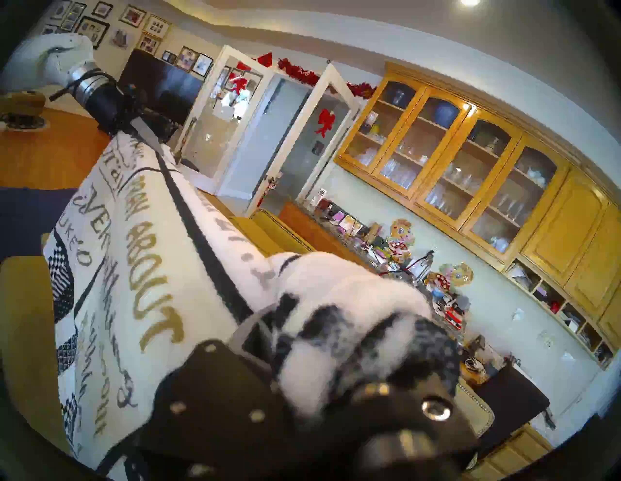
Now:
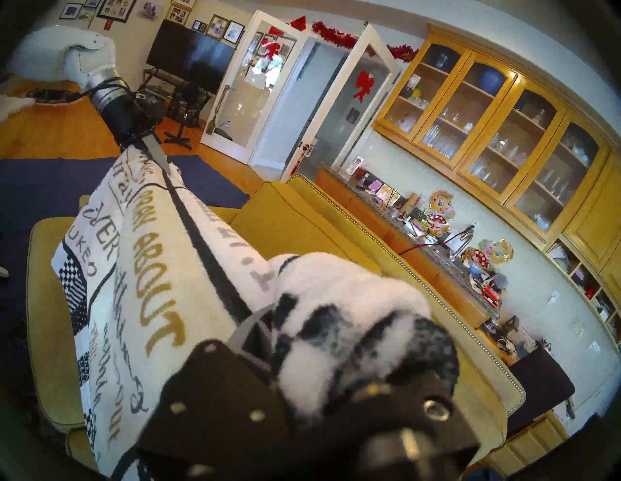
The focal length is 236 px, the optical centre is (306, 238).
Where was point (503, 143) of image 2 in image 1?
[457, 172]
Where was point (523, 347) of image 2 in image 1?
[491, 365]
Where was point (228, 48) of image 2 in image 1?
[197, 81]
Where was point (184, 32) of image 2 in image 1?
[153, 62]
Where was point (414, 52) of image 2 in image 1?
[373, 89]
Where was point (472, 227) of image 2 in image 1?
[432, 252]
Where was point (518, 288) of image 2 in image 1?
[481, 308]
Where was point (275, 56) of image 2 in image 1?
[242, 91]
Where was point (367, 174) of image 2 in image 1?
[331, 205]
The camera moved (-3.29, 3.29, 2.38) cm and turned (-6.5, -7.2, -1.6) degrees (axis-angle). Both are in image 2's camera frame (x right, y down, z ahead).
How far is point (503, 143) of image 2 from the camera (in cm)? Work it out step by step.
Same point in image 1: (457, 172)
Lens distortion: too large to triangulate
Depth by eye ≈ 151.1 cm
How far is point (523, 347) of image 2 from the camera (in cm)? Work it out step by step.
Same point in image 1: (491, 365)
Lens distortion: too large to triangulate
Depth by eye ≈ 140.0 cm
